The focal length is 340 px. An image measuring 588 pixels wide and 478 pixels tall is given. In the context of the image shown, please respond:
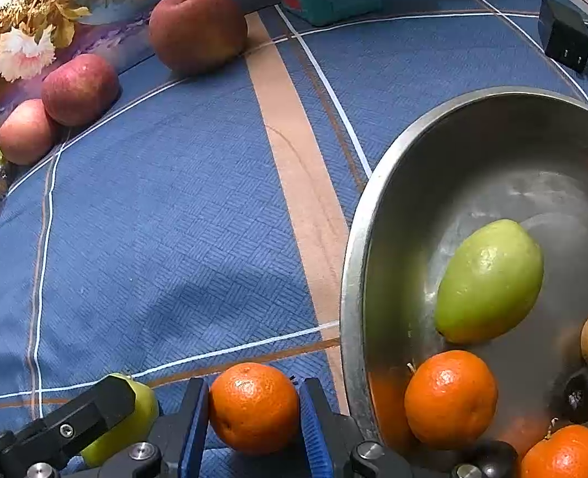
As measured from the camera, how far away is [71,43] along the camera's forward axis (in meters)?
0.255

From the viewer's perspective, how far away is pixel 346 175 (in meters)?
0.172

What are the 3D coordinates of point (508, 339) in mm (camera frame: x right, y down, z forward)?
(97, 39, 124)

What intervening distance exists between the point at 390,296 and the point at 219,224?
9.6cm

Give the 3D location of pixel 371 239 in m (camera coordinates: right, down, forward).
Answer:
(0.029, 0.000, 0.124)

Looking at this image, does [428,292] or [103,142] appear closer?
[428,292]

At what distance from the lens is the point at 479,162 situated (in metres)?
0.153

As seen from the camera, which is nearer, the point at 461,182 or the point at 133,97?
the point at 461,182

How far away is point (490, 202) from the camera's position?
15.2 centimetres

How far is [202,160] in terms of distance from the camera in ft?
0.662

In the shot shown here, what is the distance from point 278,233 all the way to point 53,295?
167 mm

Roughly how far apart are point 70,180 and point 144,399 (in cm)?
20.7

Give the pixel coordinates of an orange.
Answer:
(253, 408)

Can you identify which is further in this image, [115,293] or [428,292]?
[115,293]

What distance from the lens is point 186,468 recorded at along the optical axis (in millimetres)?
64

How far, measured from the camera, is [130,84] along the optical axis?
0.282 metres

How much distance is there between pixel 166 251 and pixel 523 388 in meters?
0.193

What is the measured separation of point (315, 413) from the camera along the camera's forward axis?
0.299 feet
